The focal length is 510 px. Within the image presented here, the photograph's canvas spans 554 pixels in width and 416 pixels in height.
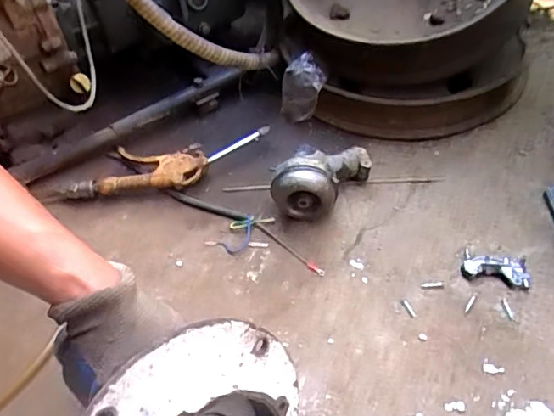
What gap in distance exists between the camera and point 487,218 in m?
0.576

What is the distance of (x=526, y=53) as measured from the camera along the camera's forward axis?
75.1 cm

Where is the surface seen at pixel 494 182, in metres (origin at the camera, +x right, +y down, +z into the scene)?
(0.264, -0.030, 0.611)

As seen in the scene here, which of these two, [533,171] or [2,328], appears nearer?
[2,328]

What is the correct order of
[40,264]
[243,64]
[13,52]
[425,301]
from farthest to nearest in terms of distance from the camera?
[243,64] → [13,52] → [425,301] → [40,264]

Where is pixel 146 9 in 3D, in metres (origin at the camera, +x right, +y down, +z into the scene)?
(-0.162, -0.246, 0.640)

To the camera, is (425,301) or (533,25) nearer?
(425,301)

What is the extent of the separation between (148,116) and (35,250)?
44.9 cm

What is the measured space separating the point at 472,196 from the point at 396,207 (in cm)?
9.2

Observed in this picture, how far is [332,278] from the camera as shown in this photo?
0.547 m

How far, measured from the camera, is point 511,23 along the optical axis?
2.095 feet

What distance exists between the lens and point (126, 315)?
0.325 meters

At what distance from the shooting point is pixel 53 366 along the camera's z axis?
52.5cm

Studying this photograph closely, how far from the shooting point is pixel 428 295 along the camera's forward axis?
51.8 centimetres

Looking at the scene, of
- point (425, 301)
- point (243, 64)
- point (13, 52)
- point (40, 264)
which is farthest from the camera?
point (243, 64)

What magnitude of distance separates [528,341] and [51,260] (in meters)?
0.419

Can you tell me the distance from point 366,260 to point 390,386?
0.472 feet

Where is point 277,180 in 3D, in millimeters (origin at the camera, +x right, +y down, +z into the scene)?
(1, -31, 568)

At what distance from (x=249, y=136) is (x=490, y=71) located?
1.087 ft

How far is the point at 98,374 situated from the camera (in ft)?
1.028

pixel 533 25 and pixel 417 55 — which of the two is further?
pixel 533 25

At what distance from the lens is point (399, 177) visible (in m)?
0.635

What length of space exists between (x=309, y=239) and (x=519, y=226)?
0.238 m
